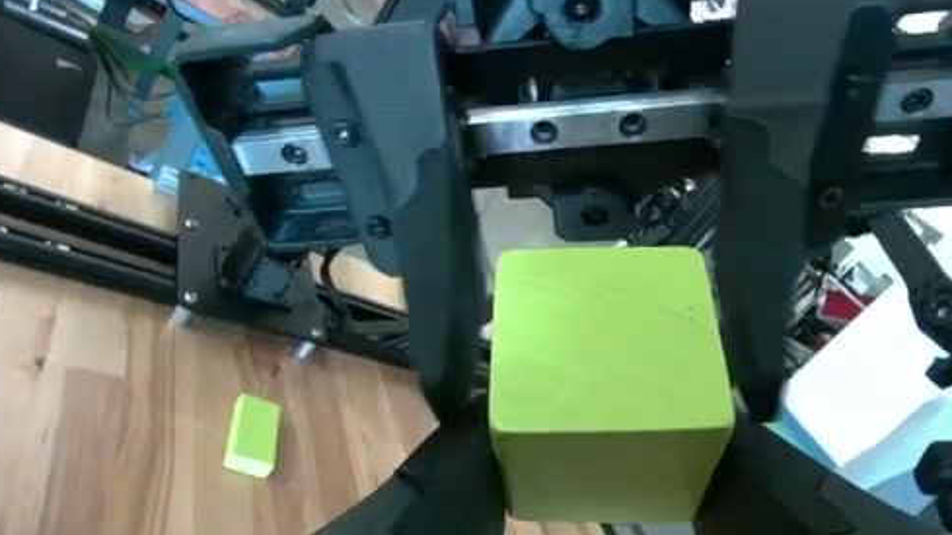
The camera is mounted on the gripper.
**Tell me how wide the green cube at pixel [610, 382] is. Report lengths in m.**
Roughly 0.032 m.

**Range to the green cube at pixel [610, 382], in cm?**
Roughly 8.3 cm.

